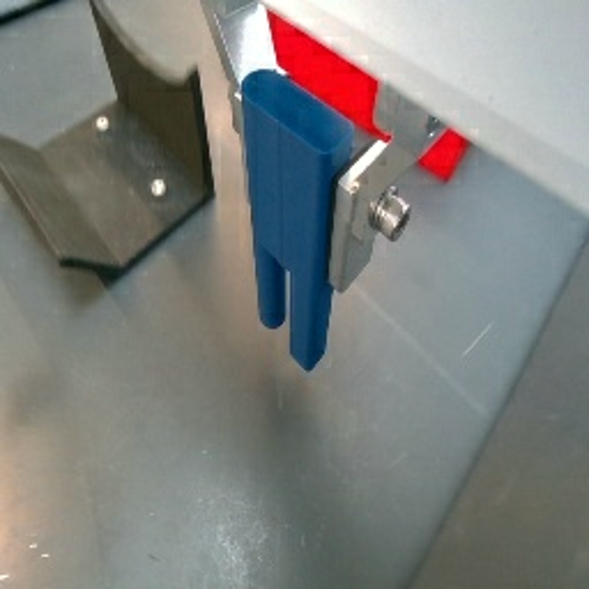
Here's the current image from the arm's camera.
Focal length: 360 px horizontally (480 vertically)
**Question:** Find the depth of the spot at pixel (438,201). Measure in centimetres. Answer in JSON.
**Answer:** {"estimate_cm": 26.8}

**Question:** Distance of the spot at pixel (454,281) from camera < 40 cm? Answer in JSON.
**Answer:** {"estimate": true}

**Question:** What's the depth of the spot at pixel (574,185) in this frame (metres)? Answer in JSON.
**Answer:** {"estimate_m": 0.061}

